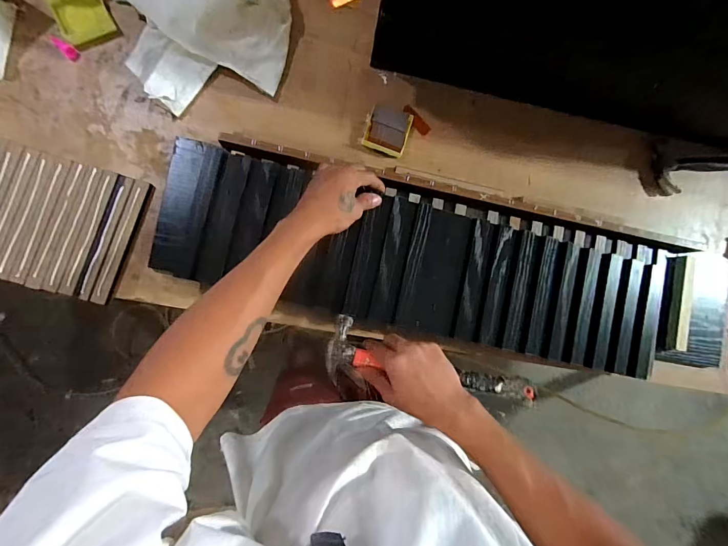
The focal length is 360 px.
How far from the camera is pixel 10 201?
489mm

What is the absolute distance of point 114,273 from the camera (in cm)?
50.0

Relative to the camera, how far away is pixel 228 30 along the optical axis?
496 mm

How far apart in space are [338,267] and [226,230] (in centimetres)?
15.6

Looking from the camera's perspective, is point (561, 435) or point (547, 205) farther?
point (561, 435)

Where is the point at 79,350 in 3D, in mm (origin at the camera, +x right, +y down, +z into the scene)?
(-1020, 276, 1306)

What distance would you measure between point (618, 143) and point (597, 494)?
153.9cm

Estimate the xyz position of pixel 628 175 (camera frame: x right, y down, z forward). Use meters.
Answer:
(0.452, -0.167, 0.622)

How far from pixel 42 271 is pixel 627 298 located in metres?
0.838

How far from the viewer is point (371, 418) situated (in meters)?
0.493

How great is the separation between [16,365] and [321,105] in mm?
1526

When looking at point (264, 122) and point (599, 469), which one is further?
point (599, 469)

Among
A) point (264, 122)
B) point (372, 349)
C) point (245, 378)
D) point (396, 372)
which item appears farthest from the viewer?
point (245, 378)

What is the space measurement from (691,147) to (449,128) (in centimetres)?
42.2

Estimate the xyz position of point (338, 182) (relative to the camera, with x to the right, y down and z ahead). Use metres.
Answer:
(-0.029, -0.107, 0.429)

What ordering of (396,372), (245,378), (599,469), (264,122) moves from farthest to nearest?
(599,469) > (245,378) > (264,122) > (396,372)

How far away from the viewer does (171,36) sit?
497 millimetres

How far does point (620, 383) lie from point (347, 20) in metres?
1.935

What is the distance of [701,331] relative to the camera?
0.605m

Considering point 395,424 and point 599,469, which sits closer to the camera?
point 395,424

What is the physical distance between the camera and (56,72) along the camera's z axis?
1.683 ft

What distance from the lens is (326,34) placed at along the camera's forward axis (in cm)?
55.8

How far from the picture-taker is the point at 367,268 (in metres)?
0.504
